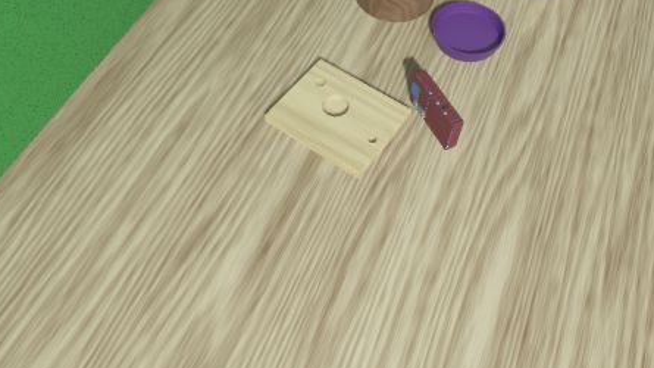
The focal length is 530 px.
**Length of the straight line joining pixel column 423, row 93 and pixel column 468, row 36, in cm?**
11.4 centimetres.

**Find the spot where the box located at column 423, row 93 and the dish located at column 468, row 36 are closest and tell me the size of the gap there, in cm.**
5.5 centimetres.

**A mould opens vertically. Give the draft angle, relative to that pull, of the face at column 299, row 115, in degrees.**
90 deg.

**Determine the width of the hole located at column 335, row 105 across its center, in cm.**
2.5 centimetres.

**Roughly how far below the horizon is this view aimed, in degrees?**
61 deg.

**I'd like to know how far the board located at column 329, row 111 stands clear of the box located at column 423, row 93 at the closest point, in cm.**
0.8 centimetres.

